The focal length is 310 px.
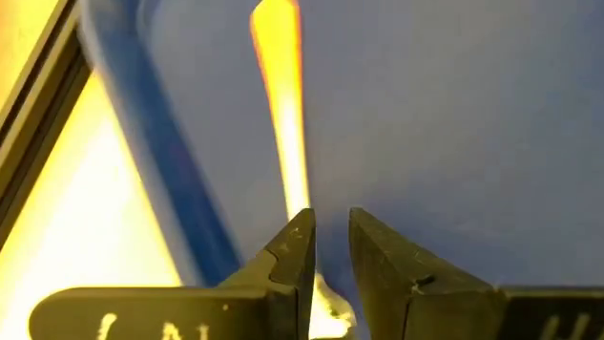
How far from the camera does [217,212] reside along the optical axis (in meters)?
0.14

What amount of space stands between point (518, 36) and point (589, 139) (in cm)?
4.9

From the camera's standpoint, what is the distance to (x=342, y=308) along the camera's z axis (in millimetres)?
122

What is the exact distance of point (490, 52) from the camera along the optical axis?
12.7cm

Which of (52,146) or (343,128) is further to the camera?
(52,146)

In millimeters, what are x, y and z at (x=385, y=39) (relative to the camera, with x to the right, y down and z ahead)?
(38, -58, 138)

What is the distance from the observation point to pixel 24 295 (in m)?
0.16

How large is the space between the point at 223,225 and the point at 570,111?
150 mm

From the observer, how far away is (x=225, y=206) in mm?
143

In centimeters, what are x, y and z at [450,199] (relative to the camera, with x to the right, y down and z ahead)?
(5.9, 1.2, 12.2)

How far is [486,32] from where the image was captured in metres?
0.13

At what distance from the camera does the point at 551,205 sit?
11.4cm

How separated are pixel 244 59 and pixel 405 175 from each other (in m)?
0.10

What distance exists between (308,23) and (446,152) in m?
0.09

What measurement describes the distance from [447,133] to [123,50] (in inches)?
6.40

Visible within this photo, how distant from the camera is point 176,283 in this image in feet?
0.48

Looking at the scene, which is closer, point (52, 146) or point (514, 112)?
point (514, 112)

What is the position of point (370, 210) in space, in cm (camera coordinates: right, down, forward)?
(2.8, 1.7, 12.8)

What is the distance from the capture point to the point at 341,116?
0.451 feet

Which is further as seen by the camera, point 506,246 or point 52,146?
point 52,146

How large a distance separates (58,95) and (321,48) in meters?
0.15
